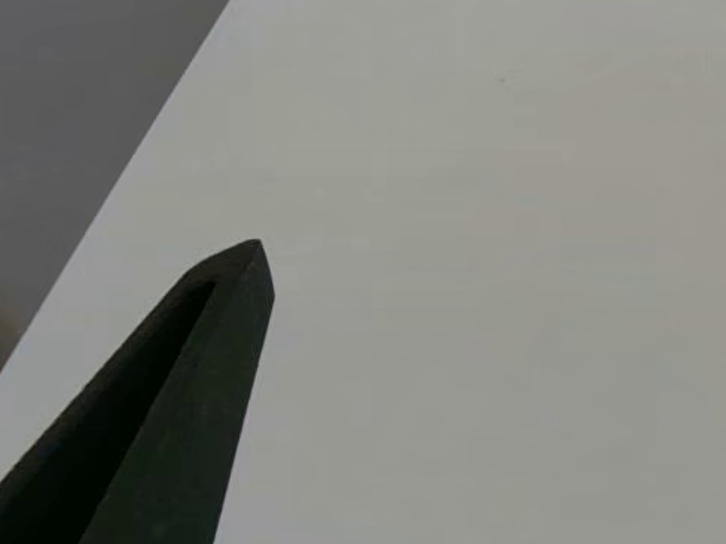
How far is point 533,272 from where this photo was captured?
406mm

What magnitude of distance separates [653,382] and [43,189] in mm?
768

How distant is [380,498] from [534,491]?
53 mm

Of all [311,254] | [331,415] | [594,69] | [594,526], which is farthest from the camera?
[594,69]

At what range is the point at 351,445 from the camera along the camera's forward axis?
35.4 centimetres

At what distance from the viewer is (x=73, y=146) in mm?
947

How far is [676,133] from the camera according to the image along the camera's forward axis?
0.47 m

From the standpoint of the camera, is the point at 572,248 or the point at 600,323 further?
the point at 572,248

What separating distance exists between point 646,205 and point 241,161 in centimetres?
20.4

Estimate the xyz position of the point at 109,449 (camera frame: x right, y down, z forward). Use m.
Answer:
(-0.023, 0.017, 0.095)

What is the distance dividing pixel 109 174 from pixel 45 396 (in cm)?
58.9

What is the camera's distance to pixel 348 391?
0.38 m

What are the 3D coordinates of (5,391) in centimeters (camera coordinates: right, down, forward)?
(-13.4, 4.7, 40.5)

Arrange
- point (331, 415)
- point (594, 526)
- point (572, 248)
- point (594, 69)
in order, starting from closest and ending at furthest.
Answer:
point (594, 526), point (331, 415), point (572, 248), point (594, 69)

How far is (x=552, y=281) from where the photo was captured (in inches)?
15.70

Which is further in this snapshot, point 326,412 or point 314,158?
point 314,158

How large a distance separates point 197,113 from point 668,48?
262mm

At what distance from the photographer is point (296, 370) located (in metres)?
0.39

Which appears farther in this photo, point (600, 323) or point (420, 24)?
point (420, 24)

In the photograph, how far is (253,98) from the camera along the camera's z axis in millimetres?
550

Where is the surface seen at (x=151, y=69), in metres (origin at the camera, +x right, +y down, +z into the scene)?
(-0.171, -0.170, 0.872)

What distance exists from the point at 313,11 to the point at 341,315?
28.2cm

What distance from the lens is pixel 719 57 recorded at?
512 mm
